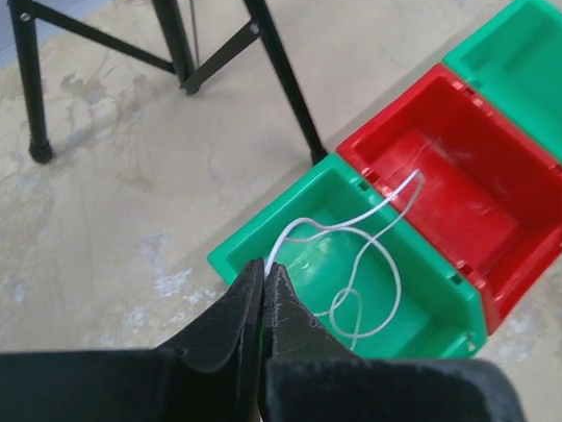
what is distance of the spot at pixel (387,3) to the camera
~43.8cm
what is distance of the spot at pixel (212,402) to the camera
~4.8cm
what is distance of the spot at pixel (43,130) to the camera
~33.7cm
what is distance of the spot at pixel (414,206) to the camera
~36.4cm
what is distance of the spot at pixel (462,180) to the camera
~37.2cm
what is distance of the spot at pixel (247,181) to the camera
~37.2cm
